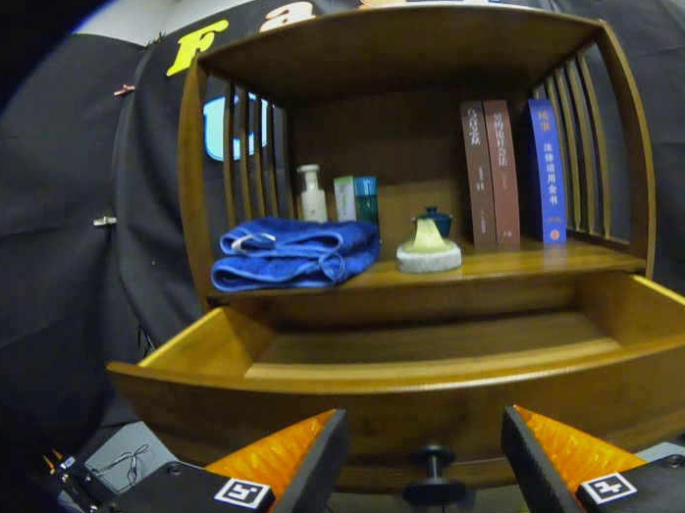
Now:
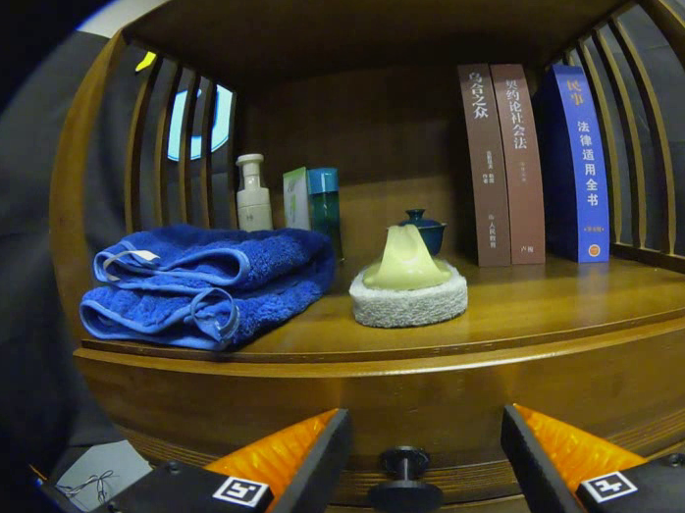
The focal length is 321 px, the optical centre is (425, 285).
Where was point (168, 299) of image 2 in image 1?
[293, 261]
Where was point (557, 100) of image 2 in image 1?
[530, 128]
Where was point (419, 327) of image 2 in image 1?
[435, 273]
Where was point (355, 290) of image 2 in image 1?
[399, 254]
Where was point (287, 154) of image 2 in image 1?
[331, 160]
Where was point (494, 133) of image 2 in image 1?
[484, 155]
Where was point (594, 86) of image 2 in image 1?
[562, 108]
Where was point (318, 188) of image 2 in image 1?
[362, 192]
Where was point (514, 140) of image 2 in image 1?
[498, 159]
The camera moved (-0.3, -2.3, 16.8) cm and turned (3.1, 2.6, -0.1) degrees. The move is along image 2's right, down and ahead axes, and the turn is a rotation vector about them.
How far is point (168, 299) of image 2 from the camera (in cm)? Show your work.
In image 1: (293, 261)
Lens distortion: too large to triangulate
Depth ≈ 14.2 cm
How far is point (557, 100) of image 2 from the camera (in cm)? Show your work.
In image 1: (530, 128)
Lens distortion: too large to triangulate
Depth ≈ 27.4 cm
